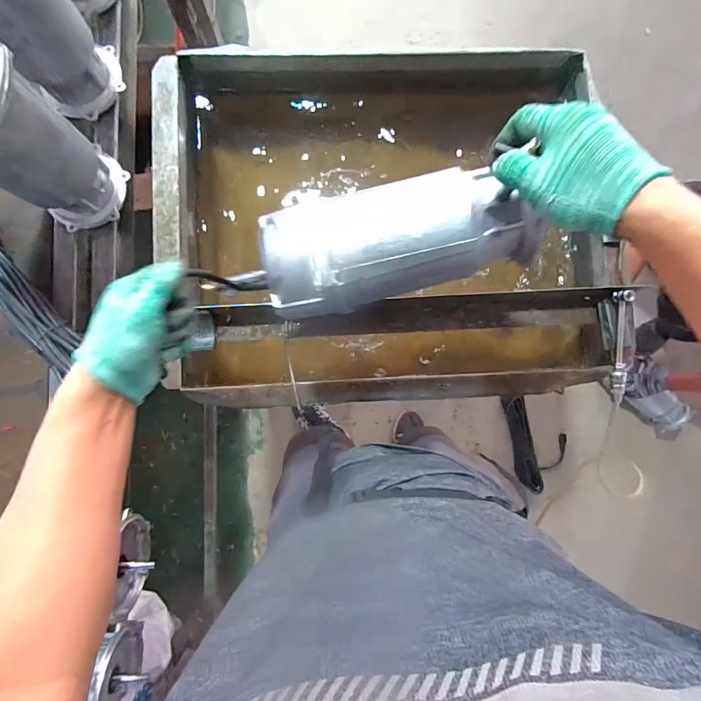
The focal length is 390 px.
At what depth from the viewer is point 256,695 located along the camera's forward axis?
219 millimetres

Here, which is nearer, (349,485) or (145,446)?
(349,485)

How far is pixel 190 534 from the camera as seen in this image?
1.419 m

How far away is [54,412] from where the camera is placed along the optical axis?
32.2 cm

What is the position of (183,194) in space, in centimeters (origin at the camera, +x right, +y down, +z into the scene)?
(-27.8, -26.1, 65.5)

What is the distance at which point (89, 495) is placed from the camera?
0.323 m

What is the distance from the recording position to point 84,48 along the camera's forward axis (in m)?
0.562

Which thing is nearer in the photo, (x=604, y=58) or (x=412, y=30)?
(x=412, y=30)

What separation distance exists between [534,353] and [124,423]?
727 mm

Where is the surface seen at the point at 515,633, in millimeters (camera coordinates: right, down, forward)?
(95, 163, 226)

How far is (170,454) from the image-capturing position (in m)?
1.444

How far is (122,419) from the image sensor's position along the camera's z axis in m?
0.356

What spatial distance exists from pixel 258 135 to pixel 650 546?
1904mm

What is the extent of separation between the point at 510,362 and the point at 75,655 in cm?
77.1

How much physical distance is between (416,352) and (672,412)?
120.6 cm

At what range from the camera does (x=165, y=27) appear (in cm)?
158.4

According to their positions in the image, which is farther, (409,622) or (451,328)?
(451,328)

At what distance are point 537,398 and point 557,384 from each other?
0.862 meters

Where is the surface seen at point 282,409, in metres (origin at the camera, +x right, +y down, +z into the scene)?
(-0.240, 0.211, 1.391)

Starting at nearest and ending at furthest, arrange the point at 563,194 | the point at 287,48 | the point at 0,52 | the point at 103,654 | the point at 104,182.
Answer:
1. the point at 563,194
2. the point at 0,52
3. the point at 103,654
4. the point at 104,182
5. the point at 287,48

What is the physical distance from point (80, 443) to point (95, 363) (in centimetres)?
6.7

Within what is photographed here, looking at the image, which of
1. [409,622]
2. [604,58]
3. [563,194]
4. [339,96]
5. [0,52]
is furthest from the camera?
[604,58]

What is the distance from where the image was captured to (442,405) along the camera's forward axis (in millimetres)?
1464
